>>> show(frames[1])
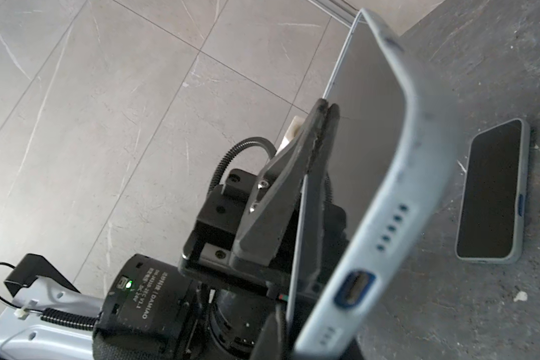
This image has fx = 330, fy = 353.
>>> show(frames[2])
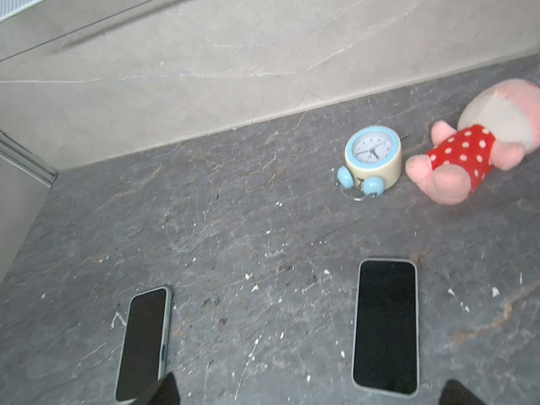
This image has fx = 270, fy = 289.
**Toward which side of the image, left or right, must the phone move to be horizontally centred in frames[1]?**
left

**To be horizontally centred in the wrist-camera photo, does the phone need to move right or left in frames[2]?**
left

